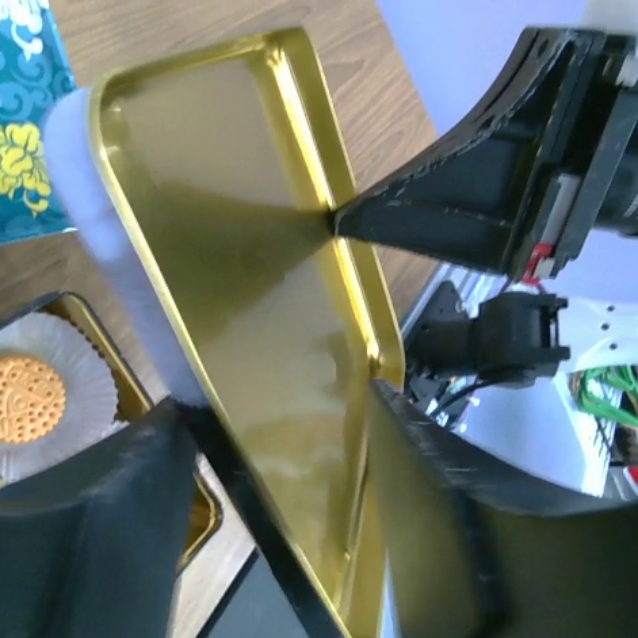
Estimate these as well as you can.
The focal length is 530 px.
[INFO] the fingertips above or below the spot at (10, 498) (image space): above
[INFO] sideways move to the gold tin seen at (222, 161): 0.8 inches left
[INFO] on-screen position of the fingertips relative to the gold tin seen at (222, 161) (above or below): below
